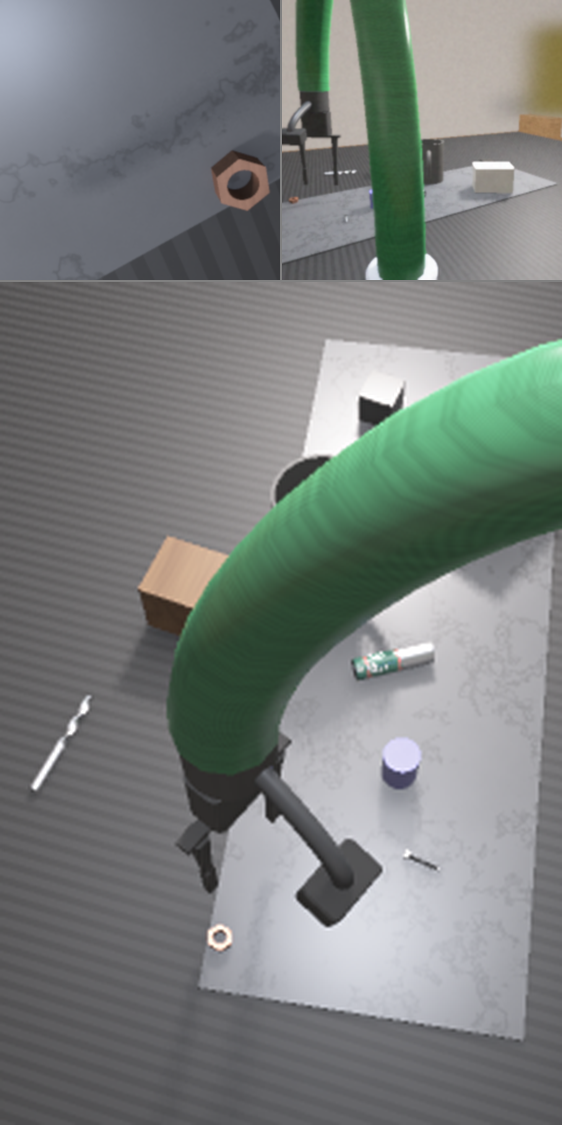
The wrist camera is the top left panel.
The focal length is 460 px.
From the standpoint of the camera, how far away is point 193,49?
14.6 centimetres

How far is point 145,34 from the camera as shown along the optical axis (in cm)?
14.3

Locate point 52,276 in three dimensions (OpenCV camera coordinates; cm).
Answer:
(-3.1, 4.8, 16.8)

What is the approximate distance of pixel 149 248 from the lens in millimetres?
168

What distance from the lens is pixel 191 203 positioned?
164mm

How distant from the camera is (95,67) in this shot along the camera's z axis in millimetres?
145

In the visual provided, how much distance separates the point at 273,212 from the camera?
0.171m

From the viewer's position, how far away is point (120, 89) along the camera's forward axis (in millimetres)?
148

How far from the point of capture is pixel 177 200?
16.3 centimetres

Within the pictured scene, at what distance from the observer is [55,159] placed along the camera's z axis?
0.505 feet
